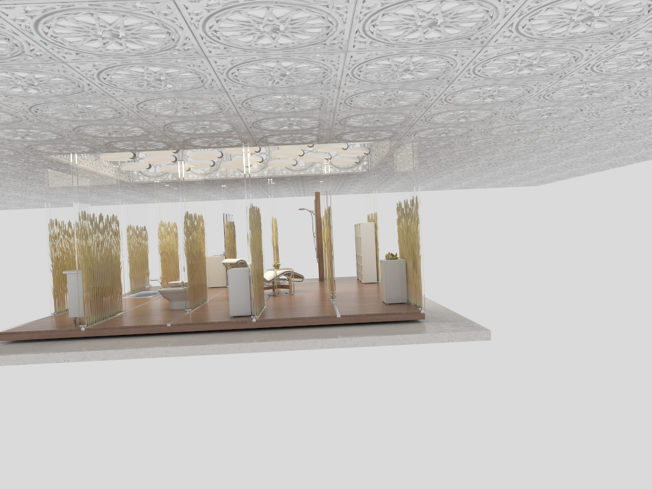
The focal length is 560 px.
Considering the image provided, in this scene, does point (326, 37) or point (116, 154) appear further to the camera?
point (116, 154)

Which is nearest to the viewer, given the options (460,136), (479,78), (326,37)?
(326,37)

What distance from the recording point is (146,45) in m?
4.61

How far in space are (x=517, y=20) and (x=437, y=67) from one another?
125 centimetres

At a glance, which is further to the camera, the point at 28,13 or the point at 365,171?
the point at 365,171

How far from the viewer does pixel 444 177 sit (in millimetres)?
16893

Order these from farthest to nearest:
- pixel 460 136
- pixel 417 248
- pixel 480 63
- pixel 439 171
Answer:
1. pixel 439 171
2. pixel 460 136
3. pixel 417 248
4. pixel 480 63

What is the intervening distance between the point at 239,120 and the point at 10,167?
234 inches

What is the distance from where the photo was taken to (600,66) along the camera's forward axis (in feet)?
19.2

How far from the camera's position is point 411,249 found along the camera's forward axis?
28.9 ft

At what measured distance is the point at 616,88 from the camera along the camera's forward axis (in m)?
6.90

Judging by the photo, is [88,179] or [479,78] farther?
[88,179]

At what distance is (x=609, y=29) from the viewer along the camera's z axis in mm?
4745

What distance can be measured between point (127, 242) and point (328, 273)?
238 inches

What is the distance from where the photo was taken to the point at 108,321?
29.3ft

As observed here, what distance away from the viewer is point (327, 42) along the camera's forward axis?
4.75m

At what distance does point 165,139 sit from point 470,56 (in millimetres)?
5173

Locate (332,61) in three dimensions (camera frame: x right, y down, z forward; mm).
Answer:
(57, -1713, 5284)

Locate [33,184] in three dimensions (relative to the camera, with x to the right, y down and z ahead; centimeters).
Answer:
(-721, -147, 1392)

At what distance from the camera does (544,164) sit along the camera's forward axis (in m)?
14.7

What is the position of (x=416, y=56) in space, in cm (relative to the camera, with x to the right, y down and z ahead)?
(84, -174, 523)

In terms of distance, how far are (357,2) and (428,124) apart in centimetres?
485

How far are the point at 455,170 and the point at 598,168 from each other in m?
4.66
